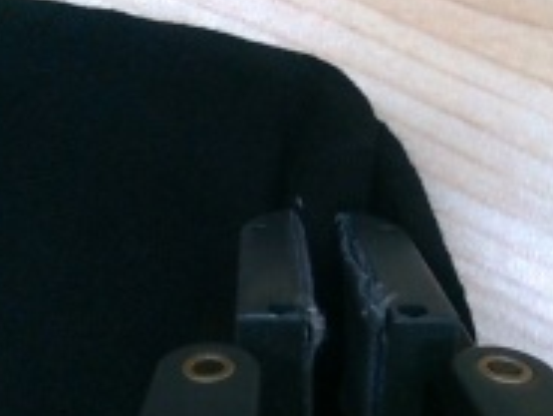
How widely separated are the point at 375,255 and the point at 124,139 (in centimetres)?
4.6

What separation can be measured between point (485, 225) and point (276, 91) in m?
0.048

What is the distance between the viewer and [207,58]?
112 millimetres

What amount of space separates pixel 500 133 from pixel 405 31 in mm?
29

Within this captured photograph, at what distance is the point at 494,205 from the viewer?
4.92 inches

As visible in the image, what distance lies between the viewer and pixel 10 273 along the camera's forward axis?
0.097 m

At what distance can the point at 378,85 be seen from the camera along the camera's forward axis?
0.134 m

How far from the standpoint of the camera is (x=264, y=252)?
8.8 cm

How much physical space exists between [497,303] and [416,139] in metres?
0.035

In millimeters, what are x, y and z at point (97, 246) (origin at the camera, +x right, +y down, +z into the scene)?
(-27, 6, 98)

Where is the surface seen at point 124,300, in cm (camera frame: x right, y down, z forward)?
(-2.3, 1.4, 9.5)

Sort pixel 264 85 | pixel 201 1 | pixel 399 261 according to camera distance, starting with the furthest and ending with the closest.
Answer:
pixel 201 1
pixel 264 85
pixel 399 261

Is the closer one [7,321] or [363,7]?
[7,321]

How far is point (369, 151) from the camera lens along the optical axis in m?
0.103

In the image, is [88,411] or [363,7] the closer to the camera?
[88,411]

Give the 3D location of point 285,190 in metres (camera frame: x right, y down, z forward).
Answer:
(0.001, -0.003, 0.101)

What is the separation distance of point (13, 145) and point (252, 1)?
0.062m

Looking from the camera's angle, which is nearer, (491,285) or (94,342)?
(94,342)

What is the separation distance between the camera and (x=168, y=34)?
0.115 meters

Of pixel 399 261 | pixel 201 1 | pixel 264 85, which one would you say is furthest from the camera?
pixel 201 1

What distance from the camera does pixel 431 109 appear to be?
0.433 ft

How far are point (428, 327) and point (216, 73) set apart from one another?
5.8cm

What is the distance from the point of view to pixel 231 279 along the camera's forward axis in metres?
0.096
